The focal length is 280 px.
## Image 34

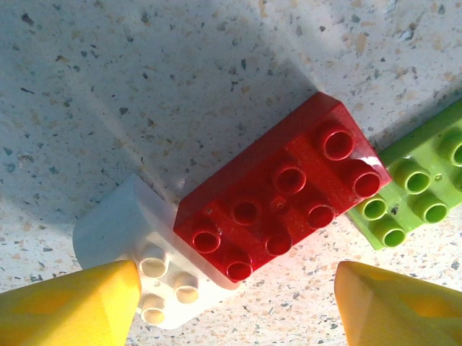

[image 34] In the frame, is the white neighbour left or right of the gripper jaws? Left.
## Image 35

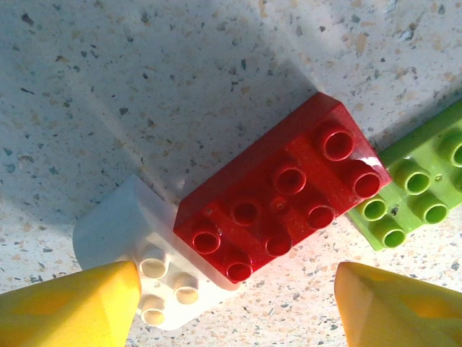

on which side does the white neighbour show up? Left.
